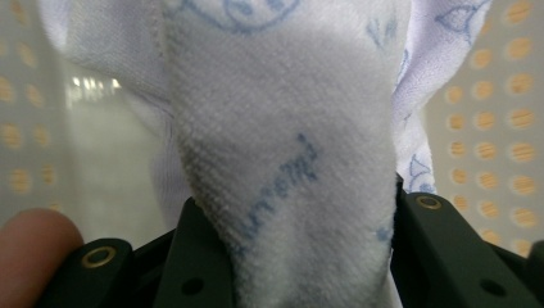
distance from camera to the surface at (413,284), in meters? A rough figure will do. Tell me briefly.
Maybe 0.07 m.

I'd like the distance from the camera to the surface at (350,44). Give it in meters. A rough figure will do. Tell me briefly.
0.06 m, roughly.

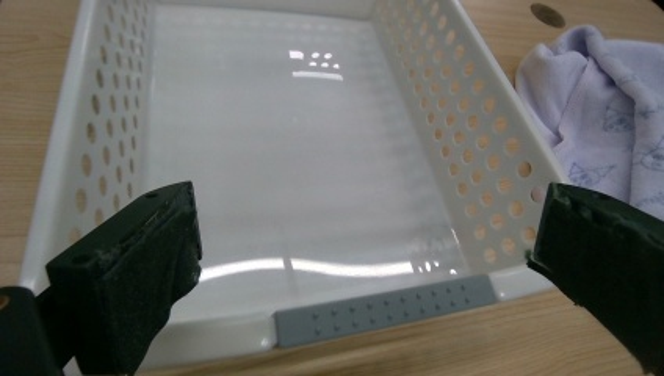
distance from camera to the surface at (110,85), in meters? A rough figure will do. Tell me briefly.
Maybe 0.16 m.

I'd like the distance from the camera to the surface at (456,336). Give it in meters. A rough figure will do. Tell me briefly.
0.19 m, roughly.

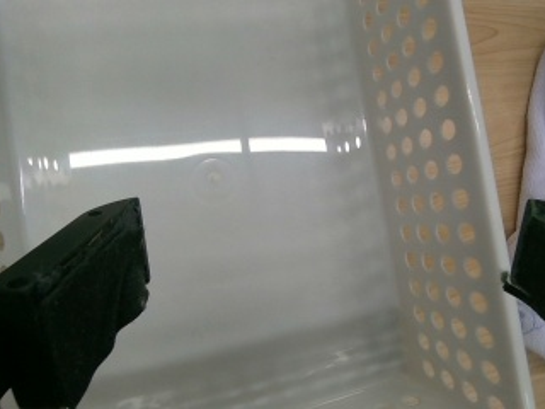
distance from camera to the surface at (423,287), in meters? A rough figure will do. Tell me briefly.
Maybe 0.19 m.

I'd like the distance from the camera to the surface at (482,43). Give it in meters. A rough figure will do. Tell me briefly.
0.24 m, roughly.

